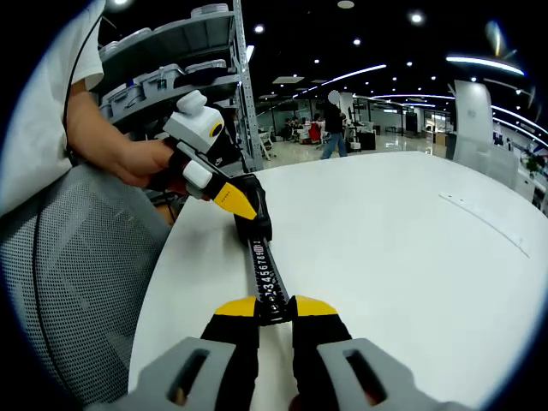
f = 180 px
Find the distance between the case at x=255, y=209 and the camera. Measure in inches. A rough figure will do. Tell me briefly. Answer: The camera is 9in from the case at x=255, y=209.
Which of the blade at x=264, y=280 and the spot at pixel x=207, y=185 is the camera farther from? Tell me briefly. Answer: Probably the spot at pixel x=207, y=185.
Which is farther away in this picture, the spot at pixel x=366, y=178 or the spot at pixel x=234, y=235? Tell me briefly. Answer: My answer is the spot at pixel x=366, y=178.
How far does the camera sit from the spot at pixel x=136, y=182 in inches? A rough figure will do. Tell me briefly. Answer: 8in, roughly.
Give the depth of the spot at pixel x=355, y=271 relative to the camera. Measure in inches. A rough figure will do. Tell me briefly. Answer: Close to 7in.
